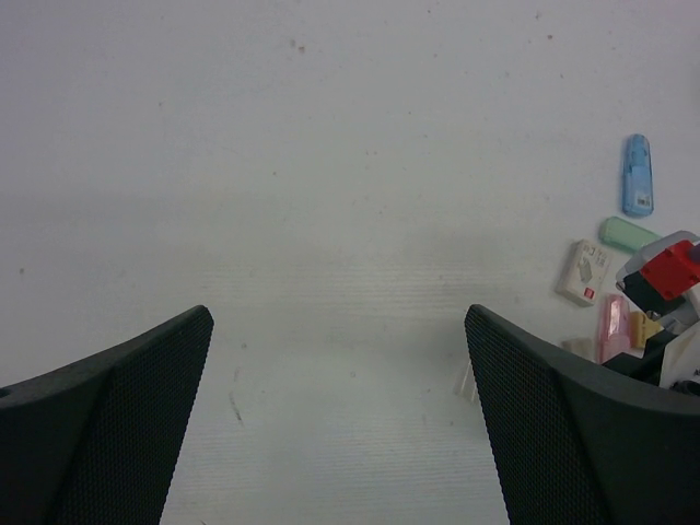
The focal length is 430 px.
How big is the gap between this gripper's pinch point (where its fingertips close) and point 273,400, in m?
0.22

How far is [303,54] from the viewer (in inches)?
16.22

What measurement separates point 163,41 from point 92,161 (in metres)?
0.14

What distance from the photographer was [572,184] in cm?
40.8

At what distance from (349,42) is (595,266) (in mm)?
315

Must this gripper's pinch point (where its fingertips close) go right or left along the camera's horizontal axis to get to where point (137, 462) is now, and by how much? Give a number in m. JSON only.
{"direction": "left", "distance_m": 0.044}

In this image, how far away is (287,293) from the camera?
361mm

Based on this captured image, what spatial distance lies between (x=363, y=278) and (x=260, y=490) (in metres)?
0.19

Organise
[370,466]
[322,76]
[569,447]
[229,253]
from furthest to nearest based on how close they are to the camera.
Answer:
[322,76], [229,253], [370,466], [569,447]

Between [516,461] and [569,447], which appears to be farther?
[516,461]

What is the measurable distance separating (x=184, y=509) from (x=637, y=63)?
1.960ft

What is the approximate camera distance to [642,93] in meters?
0.44

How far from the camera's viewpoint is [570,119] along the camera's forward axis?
16.68 inches

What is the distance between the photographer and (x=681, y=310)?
0.19 meters

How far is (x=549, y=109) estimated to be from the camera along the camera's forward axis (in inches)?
16.68

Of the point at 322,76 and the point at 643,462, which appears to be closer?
the point at 643,462

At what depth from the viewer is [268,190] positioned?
379 millimetres

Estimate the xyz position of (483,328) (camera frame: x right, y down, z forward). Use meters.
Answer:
(0.040, 0.020, 0.133)

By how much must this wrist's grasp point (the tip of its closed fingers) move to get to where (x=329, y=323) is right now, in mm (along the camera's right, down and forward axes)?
(-14, 24, 211)

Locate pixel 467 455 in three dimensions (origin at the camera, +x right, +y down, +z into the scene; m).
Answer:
(0.091, 0.155, 0.346)

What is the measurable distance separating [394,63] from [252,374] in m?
0.32

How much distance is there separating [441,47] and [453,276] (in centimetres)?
23.5

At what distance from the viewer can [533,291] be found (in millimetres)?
382

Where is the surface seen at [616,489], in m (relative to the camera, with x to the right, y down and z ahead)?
(0.042, 0.036, 0.069)

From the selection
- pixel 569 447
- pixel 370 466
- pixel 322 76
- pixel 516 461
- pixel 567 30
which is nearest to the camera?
pixel 569 447

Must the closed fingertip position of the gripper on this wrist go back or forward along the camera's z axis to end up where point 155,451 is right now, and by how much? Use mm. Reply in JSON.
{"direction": "back", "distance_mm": 39}

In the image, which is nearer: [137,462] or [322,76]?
[137,462]
